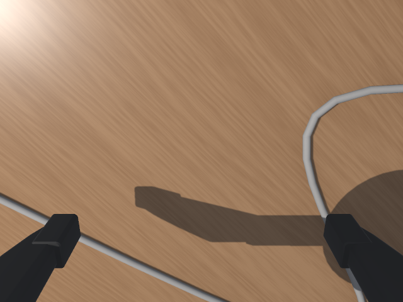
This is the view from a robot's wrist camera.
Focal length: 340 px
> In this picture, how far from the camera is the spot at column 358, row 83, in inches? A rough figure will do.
I'd say 6 inches.
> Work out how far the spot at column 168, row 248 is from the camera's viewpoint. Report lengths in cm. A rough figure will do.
Estimated at 20 centimetres.
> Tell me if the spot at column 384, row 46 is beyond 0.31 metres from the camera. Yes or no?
No.
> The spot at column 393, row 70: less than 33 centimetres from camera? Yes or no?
Yes.
